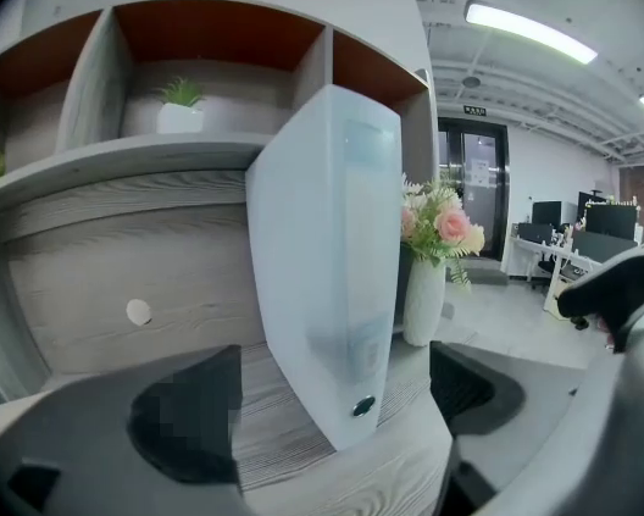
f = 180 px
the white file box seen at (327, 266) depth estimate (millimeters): 101
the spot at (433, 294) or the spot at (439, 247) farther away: spot at (433, 294)
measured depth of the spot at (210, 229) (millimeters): 279
